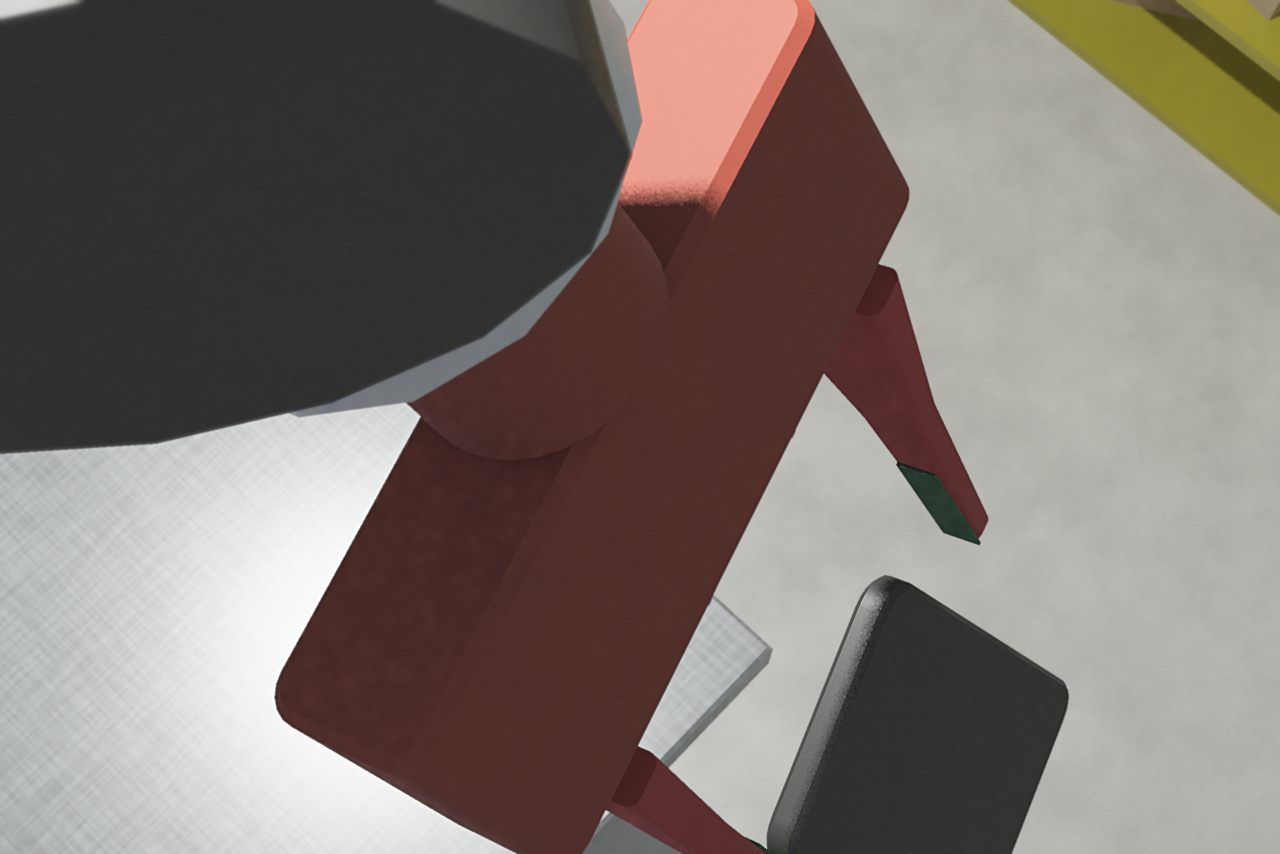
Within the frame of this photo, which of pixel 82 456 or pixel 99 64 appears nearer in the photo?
pixel 99 64

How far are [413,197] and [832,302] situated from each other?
0.547ft

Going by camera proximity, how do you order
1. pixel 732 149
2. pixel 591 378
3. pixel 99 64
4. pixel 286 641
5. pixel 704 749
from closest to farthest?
pixel 99 64 < pixel 591 378 < pixel 732 149 < pixel 286 641 < pixel 704 749

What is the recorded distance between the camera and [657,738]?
0.855 metres

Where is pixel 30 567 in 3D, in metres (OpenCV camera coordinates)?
(-0.257, 0.059, 0.877)

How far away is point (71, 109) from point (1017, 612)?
1.410 meters

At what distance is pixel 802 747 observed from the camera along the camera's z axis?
0.454 m

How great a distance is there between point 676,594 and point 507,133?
0.160 metres

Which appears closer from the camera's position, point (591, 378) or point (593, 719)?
point (591, 378)

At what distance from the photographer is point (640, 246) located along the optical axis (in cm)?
31.0

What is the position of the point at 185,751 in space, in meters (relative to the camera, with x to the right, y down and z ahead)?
(-0.186, 0.133, 0.851)

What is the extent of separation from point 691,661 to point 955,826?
1.128 feet

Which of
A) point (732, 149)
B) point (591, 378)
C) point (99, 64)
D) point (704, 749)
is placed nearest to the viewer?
point (99, 64)

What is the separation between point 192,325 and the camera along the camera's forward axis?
0.740 feet

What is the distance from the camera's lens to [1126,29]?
5.557 ft

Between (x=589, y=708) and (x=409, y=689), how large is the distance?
40mm

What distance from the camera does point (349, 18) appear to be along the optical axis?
17.7 cm

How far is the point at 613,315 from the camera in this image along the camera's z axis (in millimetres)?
300

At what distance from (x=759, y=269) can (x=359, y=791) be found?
549 millimetres

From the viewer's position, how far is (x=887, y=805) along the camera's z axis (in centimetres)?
48.6

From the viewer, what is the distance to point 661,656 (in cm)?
35.3

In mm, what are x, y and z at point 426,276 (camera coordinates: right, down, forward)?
(-23, -17, 229)
